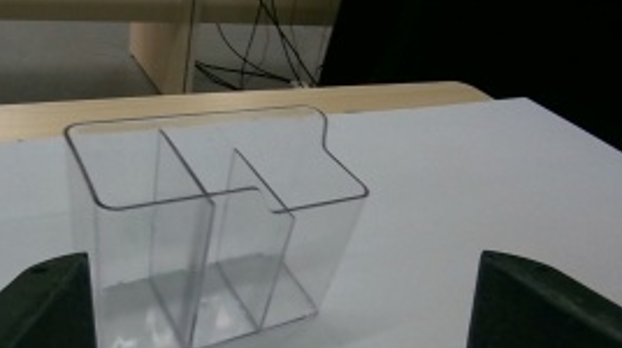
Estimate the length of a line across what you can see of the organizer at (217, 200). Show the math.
Actual size: about 11.1 cm
Opposite edges: (204, 115), (243, 334)
Size in the image = sqrt((243 - 204)^2 + (334 - 115)^2) = 222 px
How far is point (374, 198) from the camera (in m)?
0.395
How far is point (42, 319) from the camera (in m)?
0.075
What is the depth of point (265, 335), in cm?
27.0
